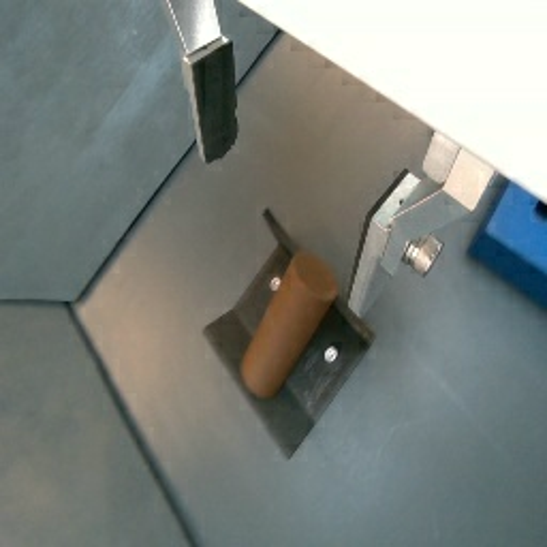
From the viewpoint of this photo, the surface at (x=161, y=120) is 0.38 m away.
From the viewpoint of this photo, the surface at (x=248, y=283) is 0.36 m away.
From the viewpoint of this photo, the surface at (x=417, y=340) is 0.31 m away.
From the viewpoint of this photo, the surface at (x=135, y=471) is 0.34 m away.
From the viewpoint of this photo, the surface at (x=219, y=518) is 0.33 m away.
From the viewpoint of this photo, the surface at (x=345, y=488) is 0.30 m away.
